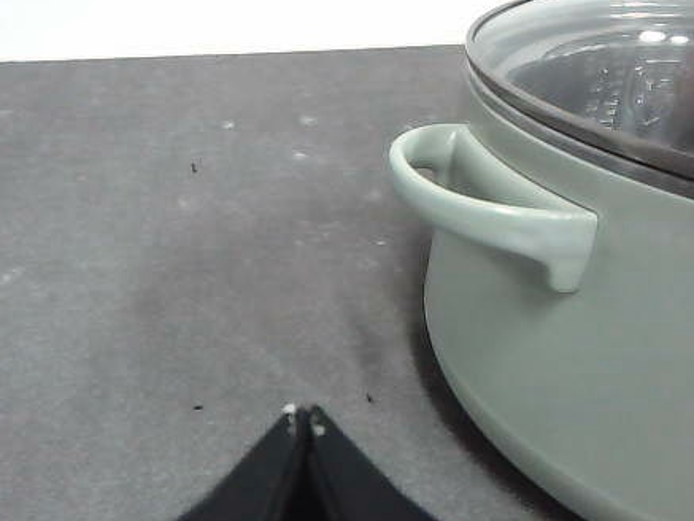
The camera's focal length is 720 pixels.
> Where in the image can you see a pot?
(610, 332)
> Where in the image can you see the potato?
not visible
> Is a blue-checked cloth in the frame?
no
